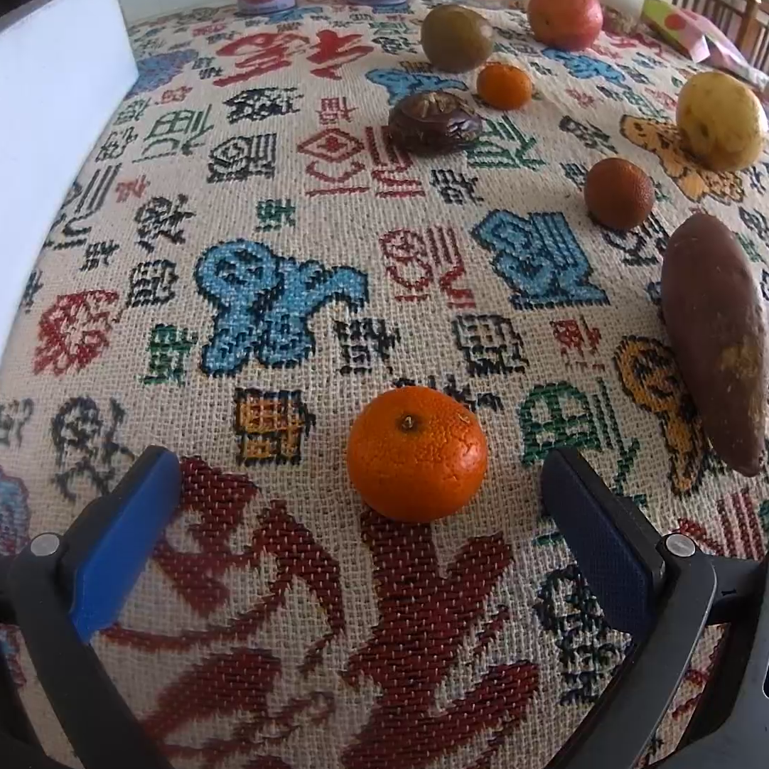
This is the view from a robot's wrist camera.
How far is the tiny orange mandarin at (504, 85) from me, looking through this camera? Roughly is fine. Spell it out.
Twenty-one centimetres.
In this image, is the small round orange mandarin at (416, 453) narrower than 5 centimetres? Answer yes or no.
Yes.
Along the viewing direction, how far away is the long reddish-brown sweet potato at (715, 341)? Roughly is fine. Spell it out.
Ten centimetres.
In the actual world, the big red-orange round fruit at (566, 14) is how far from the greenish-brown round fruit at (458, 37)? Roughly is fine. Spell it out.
Fourteen centimetres.
